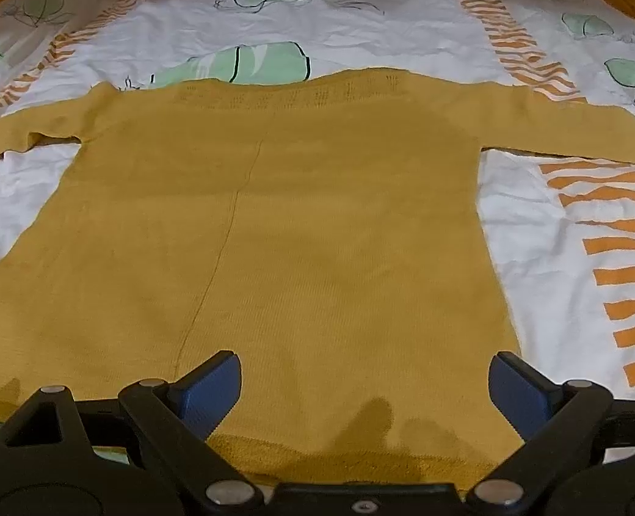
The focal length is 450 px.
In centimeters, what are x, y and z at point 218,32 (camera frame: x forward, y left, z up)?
(66.6, 16.9, 36.3)

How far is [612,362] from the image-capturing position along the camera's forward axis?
21.4 centimetres

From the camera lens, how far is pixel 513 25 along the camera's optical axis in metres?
0.641

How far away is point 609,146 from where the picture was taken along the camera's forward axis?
14.61 inches

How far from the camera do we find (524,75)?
49.0 cm

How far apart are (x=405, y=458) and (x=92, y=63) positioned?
2.313 ft

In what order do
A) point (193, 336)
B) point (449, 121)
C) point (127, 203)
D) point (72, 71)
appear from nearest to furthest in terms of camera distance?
1. point (193, 336)
2. point (127, 203)
3. point (449, 121)
4. point (72, 71)

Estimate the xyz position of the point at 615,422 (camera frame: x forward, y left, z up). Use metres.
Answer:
(0.074, -0.060, -0.034)

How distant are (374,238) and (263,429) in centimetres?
14.2

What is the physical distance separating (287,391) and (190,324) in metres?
0.072

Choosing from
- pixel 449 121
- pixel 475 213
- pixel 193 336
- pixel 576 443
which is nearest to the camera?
pixel 576 443

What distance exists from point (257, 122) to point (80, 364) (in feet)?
0.928

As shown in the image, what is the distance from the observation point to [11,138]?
0.444 meters

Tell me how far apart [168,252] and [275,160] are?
0.405 ft

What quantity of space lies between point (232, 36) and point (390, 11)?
266 millimetres

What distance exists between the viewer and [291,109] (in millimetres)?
441

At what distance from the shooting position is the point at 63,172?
1.277ft

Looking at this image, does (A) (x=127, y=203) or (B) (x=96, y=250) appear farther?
(A) (x=127, y=203)

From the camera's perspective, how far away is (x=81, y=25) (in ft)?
2.568

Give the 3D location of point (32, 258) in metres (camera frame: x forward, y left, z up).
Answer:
(0.301, 0.220, -0.001)

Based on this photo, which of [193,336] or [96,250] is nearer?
[193,336]

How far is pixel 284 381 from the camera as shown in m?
0.223

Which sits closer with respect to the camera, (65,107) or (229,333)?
(229,333)
